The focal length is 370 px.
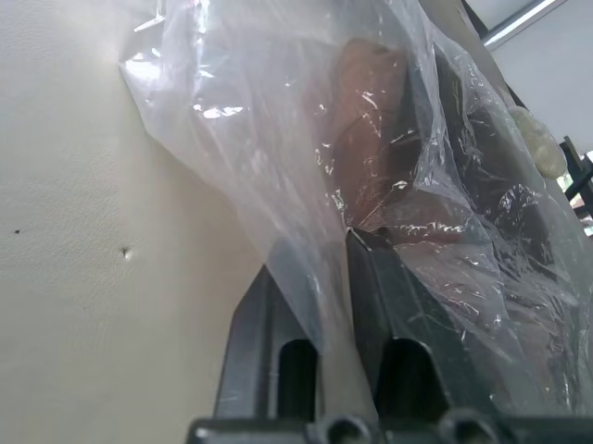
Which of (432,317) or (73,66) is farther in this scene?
(73,66)

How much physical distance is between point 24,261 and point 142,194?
31 mm

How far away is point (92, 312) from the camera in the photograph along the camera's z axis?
0.263 ft

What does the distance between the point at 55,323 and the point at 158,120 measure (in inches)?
2.26

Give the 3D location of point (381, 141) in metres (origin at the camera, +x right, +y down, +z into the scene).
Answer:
(0.028, -0.027, 0.119)

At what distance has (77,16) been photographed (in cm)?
10.3

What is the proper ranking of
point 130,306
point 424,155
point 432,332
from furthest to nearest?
point 424,155, point 130,306, point 432,332

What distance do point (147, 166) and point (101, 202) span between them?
0.63 inches

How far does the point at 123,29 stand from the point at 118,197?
0.054 m

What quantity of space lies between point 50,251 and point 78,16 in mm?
70

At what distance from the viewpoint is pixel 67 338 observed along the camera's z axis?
0.248ft

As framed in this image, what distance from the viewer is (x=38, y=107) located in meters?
0.087

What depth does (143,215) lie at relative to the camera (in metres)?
0.095

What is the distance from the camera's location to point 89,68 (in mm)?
99

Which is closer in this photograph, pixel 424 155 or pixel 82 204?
pixel 82 204

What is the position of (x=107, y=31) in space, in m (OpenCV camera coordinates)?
(-0.055, -0.057, 0.106)

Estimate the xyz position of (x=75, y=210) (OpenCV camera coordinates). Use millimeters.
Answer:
(-52, -3, 85)

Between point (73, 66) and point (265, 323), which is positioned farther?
point (73, 66)

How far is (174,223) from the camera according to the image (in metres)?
0.098

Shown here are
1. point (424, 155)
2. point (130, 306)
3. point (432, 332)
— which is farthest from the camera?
point (424, 155)

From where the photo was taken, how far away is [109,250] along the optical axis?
0.087 metres

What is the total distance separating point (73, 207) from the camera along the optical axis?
86mm
